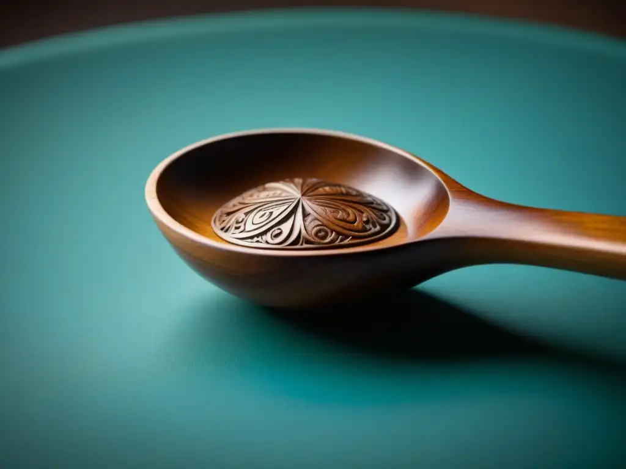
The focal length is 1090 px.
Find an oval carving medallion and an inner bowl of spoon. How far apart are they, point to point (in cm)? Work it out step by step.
Oval carving medallion: at (304, 215), depth ≈ 21.6 cm
Inner bowl of spoon: at (289, 162), depth ≈ 25.2 cm
Gap in the image plane ≈ 1.4 cm
Depth gap = 25.2 − 21.6 = 3.6 cm
Distance = √(gap in the image plane² + depth gap²) = √(1.4² + 3.6²) = 3.9 cm
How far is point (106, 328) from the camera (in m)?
0.217
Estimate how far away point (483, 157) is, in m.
0.300
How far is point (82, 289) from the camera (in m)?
0.230
